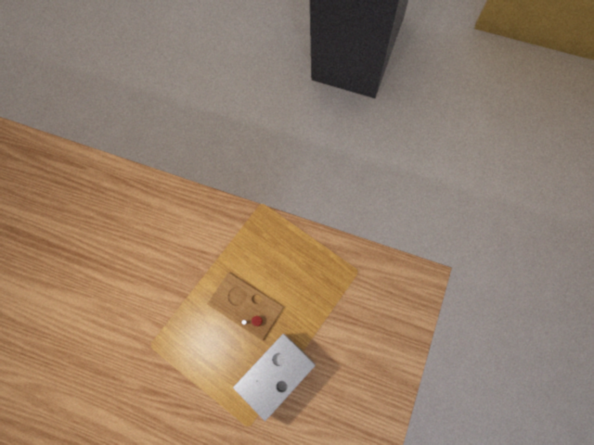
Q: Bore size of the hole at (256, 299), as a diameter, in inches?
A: 0.9 inches
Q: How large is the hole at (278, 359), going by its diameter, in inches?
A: 1.0 inches
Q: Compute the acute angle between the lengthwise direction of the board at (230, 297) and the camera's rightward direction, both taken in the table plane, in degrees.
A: 32°
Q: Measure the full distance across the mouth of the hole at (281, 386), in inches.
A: 0.9 inches
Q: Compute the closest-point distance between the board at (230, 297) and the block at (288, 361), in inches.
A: 1.0 inches
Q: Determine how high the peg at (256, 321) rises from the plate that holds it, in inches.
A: 0.8 inches
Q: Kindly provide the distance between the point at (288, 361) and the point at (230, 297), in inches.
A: 7.9 inches
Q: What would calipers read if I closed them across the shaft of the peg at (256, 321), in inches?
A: 0.9 inches
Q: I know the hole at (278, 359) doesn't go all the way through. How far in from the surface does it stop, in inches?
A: 0.6 inches
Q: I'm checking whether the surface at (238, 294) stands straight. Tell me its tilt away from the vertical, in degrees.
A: 89°
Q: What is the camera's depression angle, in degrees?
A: 75°
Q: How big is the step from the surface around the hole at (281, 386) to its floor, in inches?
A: 1.6 inches
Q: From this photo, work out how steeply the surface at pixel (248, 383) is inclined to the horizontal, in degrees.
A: 0°
